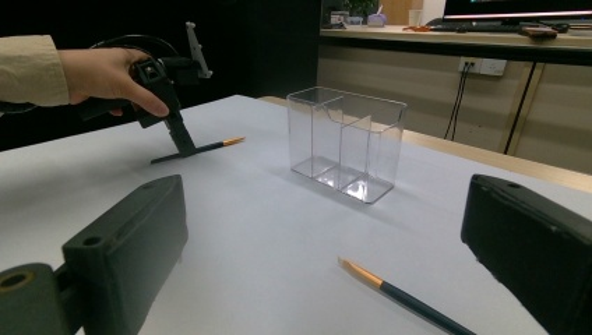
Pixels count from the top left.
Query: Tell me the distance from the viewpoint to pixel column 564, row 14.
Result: 1.34 metres
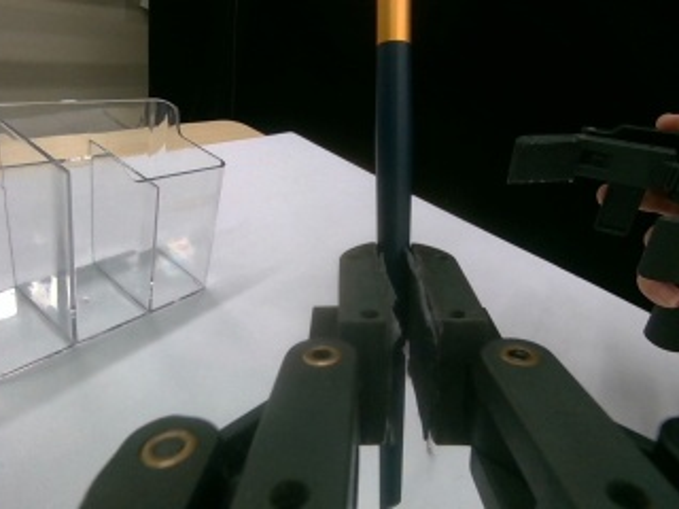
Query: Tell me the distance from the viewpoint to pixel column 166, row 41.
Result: 1.20 metres
